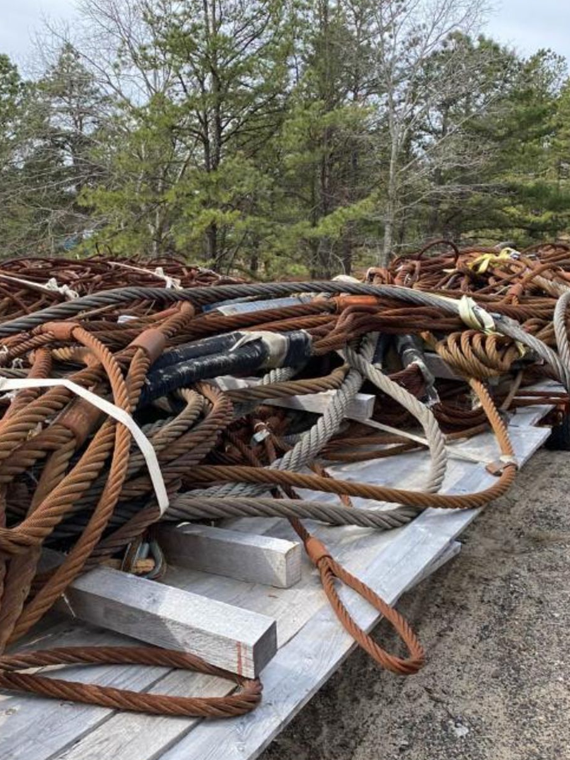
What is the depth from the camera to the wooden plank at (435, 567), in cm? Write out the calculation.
Edges: (407, 590), (460, 541)
Physical span parallel to the image plane ≈ 19.2 cm
Span in pixels = √((460 - 407)² + (590 - 541)²) = 72 px
Focal length ≈ 740 px
Distance = focal length · physical span / span in pixels = 740 · 19.2 / 72 = 197.3 cm
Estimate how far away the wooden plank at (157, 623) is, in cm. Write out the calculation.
Edges: (69, 586), (275, 654)
Physical span parallel to the image plane ≈ 39.6 cm
Span in pixels = √((275 - 69)² + (654 - 586)²) = 217 px
Distance = focal length · physical span / span in pixels = 740 · 39.6 / 217 = 135.0 cm
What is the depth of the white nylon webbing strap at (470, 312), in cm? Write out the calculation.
Edges: (450, 298), (493, 333)
Physical span parallel to the image plane ≈ 20.8 cm
Span in pixels = √((493 - 450)² + (333 - 298)²) = 55 px
Distance = focal length · physical span / span in pixels = 740 · 20.8 / 55 = 279.9 cm
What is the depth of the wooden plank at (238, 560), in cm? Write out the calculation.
Edges: (154, 538), (304, 568)
Physical span parallel to the image plane ≈ 35.1 cm
Span in pixels = √((304 - 154)² + (568 - 538)²) = 153 px
Distance = focal length · physical span / span in pixels = 740 · 35.1 / 153 = 169.8 cm
